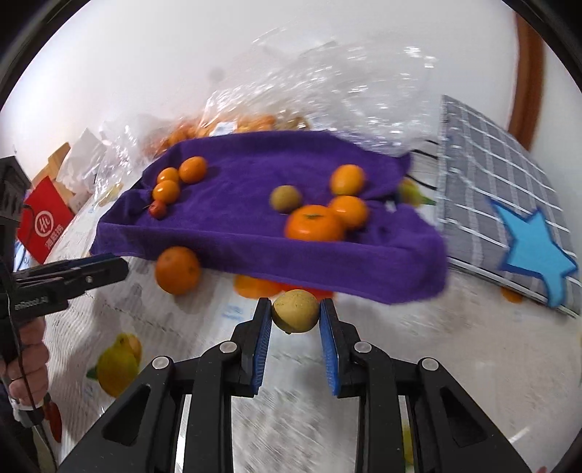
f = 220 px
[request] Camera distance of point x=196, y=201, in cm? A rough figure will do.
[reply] 25 cm
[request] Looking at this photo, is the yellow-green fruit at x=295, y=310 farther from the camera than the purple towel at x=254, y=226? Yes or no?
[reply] No
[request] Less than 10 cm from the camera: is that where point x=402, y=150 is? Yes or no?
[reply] No
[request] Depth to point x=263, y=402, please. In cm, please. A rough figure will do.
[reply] 12 cm
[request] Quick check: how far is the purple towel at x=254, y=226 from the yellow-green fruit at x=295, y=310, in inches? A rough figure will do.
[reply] 5 in
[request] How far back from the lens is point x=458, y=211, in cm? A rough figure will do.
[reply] 18 cm
